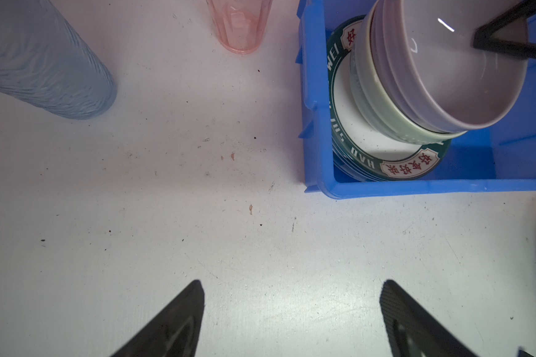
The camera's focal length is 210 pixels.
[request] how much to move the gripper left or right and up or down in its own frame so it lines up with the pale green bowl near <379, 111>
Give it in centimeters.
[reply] 8.6cm right; 4.9cm up.
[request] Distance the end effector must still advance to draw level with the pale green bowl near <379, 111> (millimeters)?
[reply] 141mm.
